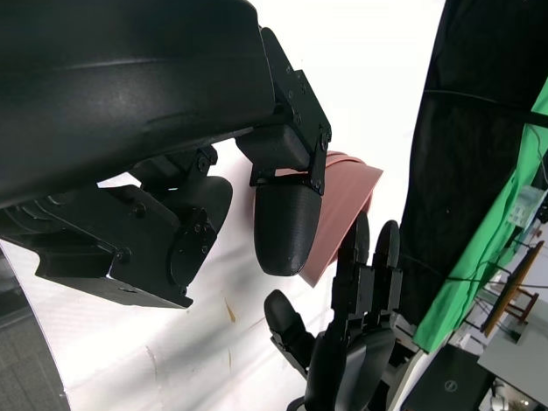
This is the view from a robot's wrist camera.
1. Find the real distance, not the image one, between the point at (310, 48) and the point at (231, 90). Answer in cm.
approx. 26.7 centimeters
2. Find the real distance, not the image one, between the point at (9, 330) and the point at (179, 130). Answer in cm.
approx. 95.9 centimeters
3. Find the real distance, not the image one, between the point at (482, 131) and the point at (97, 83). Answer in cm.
approx. 89.3 centimeters
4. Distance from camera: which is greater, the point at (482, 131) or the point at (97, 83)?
the point at (482, 131)
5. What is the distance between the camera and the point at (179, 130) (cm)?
approx. 7.3 centimeters
